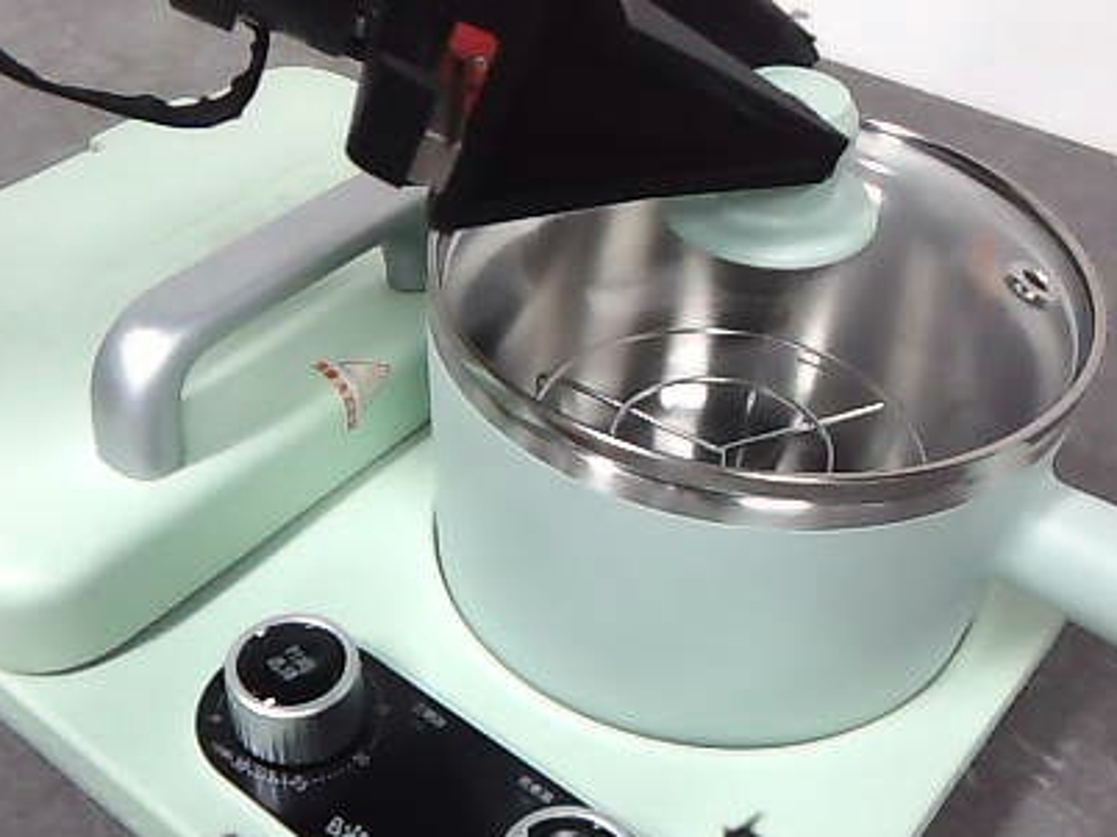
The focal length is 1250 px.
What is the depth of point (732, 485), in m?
0.251
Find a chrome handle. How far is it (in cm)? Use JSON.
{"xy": [168, 329], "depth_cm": 31.1}
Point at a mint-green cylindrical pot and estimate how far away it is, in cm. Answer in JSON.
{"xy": [734, 493], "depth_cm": 25.2}
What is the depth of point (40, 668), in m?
0.318
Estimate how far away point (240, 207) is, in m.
0.417
